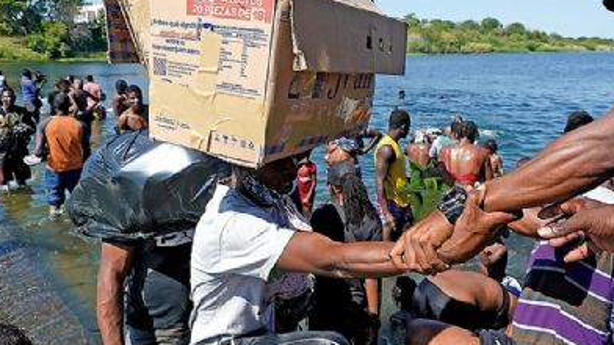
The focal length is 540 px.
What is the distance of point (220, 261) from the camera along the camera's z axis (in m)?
2.17

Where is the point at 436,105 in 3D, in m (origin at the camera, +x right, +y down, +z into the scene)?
(8.15, -4.23, 33.85)

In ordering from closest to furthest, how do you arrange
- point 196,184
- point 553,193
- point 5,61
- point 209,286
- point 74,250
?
point 553,193 → point 209,286 → point 196,184 → point 74,250 → point 5,61

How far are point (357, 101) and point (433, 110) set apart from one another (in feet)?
99.0

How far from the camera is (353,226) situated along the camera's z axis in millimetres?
4469

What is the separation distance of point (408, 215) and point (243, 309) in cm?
575

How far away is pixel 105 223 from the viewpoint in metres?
2.82

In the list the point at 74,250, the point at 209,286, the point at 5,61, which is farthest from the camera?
the point at 5,61

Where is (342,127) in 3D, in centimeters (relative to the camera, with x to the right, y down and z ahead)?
(16, -21, 246)

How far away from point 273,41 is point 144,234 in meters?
1.47

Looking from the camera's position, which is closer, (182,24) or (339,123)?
(182,24)

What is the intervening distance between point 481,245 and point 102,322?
198 centimetres

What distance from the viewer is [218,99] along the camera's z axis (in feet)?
6.30

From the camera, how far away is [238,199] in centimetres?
220

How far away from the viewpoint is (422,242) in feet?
6.69

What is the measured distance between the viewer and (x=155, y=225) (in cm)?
278

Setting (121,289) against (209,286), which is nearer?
(209,286)

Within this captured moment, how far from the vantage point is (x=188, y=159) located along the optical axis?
270 cm

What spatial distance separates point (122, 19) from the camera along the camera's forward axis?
2.74 meters

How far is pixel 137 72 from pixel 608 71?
58453mm

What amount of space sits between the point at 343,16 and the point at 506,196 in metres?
0.89

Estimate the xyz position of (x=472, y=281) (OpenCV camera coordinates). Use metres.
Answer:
(0.97, 0.63, 3.20)
